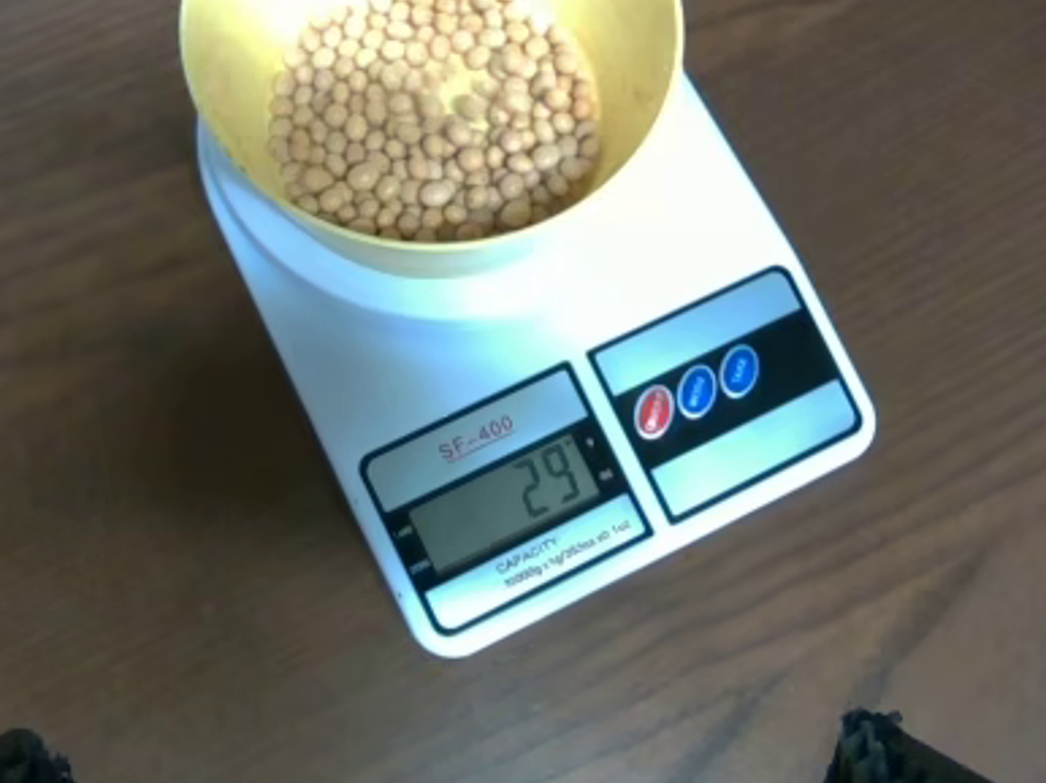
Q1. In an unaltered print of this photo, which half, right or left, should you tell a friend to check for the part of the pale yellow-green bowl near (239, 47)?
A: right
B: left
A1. B

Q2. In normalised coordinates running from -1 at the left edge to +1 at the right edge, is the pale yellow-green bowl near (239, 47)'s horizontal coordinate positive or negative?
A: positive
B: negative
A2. B

